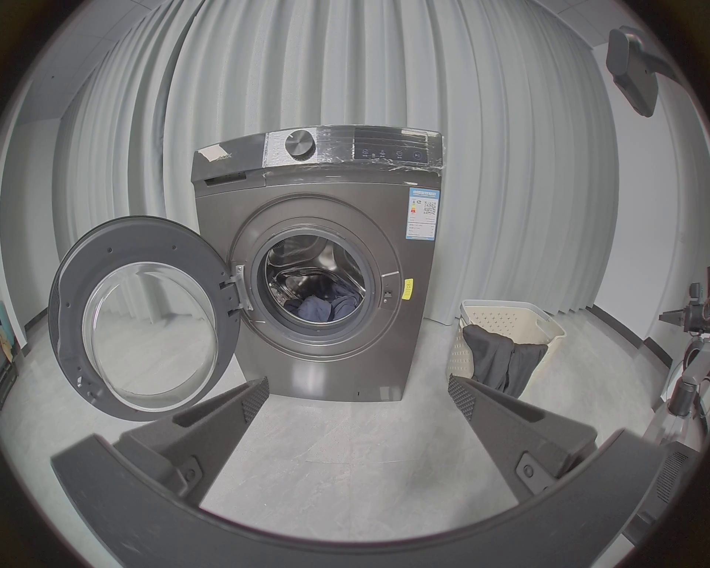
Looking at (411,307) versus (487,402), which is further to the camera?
(411,307)

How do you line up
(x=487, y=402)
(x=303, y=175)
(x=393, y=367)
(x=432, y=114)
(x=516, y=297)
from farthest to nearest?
(x=516, y=297) → (x=432, y=114) → (x=393, y=367) → (x=303, y=175) → (x=487, y=402)

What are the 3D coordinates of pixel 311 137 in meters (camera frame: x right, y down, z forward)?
(-0.085, -0.284, 0.316)

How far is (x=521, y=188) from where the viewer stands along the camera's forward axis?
0.793 metres

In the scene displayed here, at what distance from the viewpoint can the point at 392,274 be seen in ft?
1.466

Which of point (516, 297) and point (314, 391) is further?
point (516, 297)

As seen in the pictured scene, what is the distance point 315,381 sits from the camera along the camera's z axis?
0.595 metres

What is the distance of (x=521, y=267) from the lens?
3.274ft

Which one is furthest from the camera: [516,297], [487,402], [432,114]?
[516,297]

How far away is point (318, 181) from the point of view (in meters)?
0.361

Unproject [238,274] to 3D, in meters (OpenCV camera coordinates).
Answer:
(-0.300, -0.021, 0.451)

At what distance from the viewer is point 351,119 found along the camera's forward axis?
690mm

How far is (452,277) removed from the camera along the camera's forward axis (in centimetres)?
99.8

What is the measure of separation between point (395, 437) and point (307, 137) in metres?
0.854

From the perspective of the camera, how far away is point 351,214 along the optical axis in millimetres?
396

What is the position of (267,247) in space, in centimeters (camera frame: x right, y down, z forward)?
(-20.5, -8.3, 42.6)

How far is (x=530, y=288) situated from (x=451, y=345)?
0.713 metres

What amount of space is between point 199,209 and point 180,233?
13.1 cm

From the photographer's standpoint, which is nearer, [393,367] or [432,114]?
[393,367]

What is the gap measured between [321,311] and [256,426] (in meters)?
0.479

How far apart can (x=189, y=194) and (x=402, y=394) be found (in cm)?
137.9

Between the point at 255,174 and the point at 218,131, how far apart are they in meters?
0.741

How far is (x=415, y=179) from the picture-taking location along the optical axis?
1.165ft
